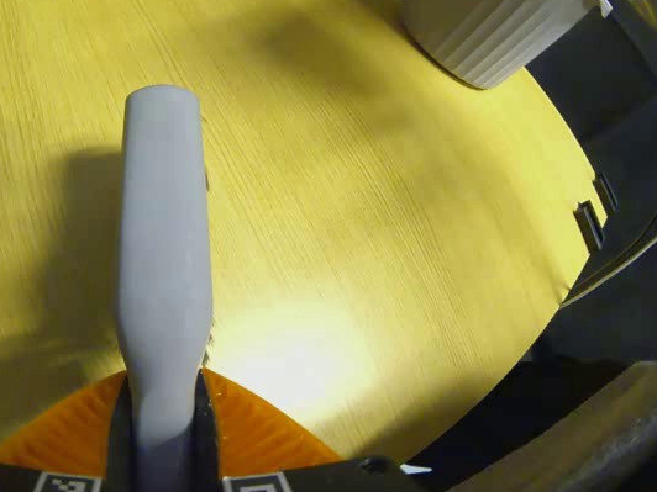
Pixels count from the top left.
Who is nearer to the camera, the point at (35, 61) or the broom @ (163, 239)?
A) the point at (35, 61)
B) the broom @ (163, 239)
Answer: B
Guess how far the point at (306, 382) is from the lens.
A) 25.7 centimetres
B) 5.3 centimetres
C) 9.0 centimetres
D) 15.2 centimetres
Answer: A
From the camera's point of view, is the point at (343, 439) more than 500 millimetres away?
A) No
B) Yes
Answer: A
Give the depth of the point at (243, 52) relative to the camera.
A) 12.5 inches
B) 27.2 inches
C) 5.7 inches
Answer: A
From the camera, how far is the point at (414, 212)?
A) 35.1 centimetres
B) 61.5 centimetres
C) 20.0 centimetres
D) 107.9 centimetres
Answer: A
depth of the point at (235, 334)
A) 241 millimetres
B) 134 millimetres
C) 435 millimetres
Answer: A
